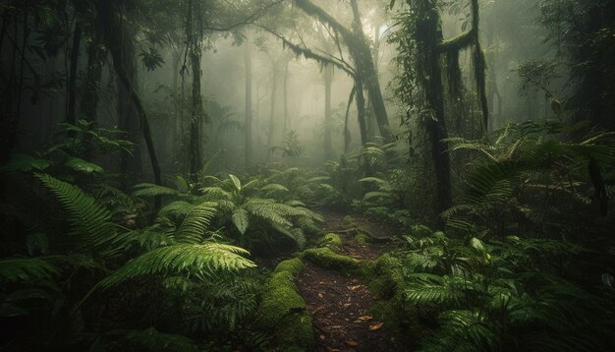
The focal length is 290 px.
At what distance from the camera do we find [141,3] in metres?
7.11

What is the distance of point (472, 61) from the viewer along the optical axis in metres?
5.83

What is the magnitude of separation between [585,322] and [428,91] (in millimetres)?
4358

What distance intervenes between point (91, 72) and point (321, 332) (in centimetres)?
706

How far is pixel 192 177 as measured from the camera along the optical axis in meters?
6.74

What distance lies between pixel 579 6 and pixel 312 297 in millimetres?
13204

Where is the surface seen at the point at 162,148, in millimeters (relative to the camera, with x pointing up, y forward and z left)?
(1817, 19312, 9746)

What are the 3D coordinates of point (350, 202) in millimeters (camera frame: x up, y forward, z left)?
(-865, 9539, -1420)

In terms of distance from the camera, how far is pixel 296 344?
8.82 ft

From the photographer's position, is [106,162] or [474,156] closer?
[474,156]

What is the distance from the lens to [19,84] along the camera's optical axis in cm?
470

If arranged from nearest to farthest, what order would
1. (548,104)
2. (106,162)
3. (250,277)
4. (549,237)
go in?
1. (250,277)
2. (549,237)
3. (106,162)
4. (548,104)

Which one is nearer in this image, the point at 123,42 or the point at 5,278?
the point at 5,278

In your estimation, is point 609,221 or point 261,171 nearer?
point 609,221

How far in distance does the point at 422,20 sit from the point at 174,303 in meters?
6.19

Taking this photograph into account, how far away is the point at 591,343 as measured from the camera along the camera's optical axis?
216 centimetres

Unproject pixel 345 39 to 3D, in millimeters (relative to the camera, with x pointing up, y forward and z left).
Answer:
(5649, 11922, -1570)

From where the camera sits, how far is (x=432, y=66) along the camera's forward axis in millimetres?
5582

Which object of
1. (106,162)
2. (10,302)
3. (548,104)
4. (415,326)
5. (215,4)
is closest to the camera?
(10,302)

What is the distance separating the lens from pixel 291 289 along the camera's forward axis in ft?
11.8

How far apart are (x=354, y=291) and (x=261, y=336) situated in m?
1.67

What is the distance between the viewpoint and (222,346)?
2703 millimetres

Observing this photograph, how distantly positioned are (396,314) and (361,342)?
50cm
